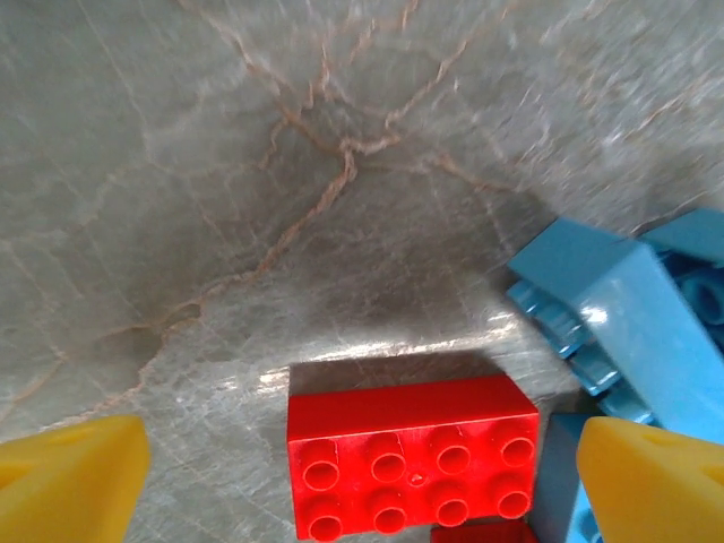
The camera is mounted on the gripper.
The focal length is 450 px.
[request] Guess how far the glossy red studded brick @ (413, 455) is from the lens. (Unit: cm) Answer in a sentence.
[reply] Its depth is about 11.1 cm.
[request] How far away does the spot at (48, 28) sit from the point where this was shot in cm? Tell me briefly.
[reply] Maybe 9.2 cm.
[request] From the camera's point of view, which is nearer: the spot at (492, 292) or the spot at (59, 148)? Answer in a sentence.
[reply] That would be the spot at (59, 148).
[request] How much distance separates the camera from the spot at (44, 354) in cm? Tell me briefly.
[reply] 11.2 cm from the camera.
[request] Say the depth of the spot at (328, 410). (Unit: cm) Answer in a sentence.
[reply] It's about 11.7 cm away.
[request] Does the gap between the lens and the spot at (680, 390) exceed 15 cm?
[reply] no
